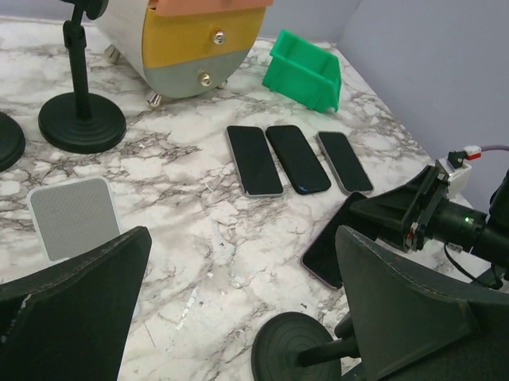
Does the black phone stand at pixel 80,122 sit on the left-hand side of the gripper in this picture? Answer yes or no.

Yes

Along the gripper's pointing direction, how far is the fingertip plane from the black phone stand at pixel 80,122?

27.4 centimetres

